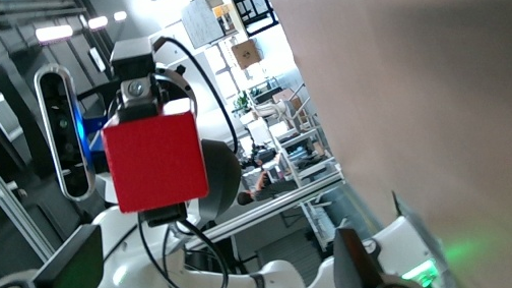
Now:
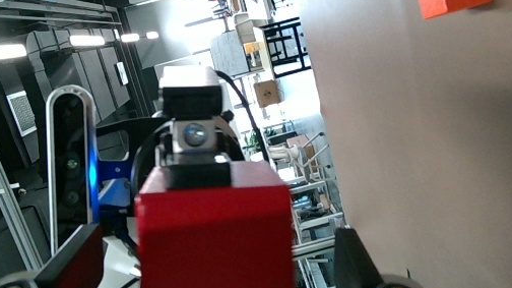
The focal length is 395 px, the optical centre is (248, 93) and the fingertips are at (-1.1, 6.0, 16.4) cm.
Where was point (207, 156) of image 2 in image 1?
[145, 100]
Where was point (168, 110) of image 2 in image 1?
[118, 75]
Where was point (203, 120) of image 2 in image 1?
[142, 78]
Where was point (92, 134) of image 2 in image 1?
[74, 100]
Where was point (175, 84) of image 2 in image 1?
[120, 57]
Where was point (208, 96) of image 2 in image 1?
[144, 61]
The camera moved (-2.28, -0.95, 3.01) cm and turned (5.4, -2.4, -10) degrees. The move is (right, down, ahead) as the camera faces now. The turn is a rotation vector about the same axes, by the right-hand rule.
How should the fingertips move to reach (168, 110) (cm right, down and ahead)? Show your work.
Same point in image 1: (118, 75)
Lens distortion: small
Corrected for the turn = (118, 75) rotated by (-5.4, 2.4, 10) degrees = (138, 92)
Parallax in x = 138 − 168 = -30 px
Pixels from centre = 138 − 248 = -110 px
Depth = (focal length × move right − pixels from centre × move ahead) / parallax = (395 × (-2.28) − (-110) × 3.01) / (-30) = (-900.6 − (-331.1)) / (-30) = -569.5 / (-30) = 19.0 cm
Right of the camera = (x − centre x) × depth / focal length = (168 − 248) × 19.0 / 395 = -3.8 cm
Down from the camera = (y − centre y) × depth / focal length = (110 − 93) × 19.0 / 395 = 0.8 cm
From the fingertips = (right, down, depth) − fingertips = (-3.8, 0.8, 19.0) − (-1.1, 6.0, 16.4) = (-2.7, -5.2, 2.6) cm
Between the fingers? no
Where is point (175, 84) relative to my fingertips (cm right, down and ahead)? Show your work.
Same point in image 1: (120, 57)
Lens distortion: small
Corrected for the turn = (120, 57) rotated by (-5.4, 2.4, 10) degrees = (144, 75)
Parallax in x = 144 − 175 = -31 px
Pixels from centre = 144 − 248 = -104 px
Depth = (focal length × move right − pixels from centre × move ahead) / parallax = (395 × (-2.28) − (-104) × 3.01) / (-31) = (-900.6 − (-313.04)) / (-31) = -587.56 / (-31) = 19.0 cm
Right of the camera = (x − centre x) × depth / focal length = (175 − 248) × 19.0 / 395 = -3.5 cm
Down from the camera = (y − centre y) × depth / focal length = (84 − 93) × 19.0 / 395 = -0.4 cm
From the fingertips = (right, down, depth) − fingertips = (-3.5, -0.4, 19.0) − (-1.1, 6.0, 16.4) = (-2.4, -6.4, 2.6) cm
Between the fingers? no
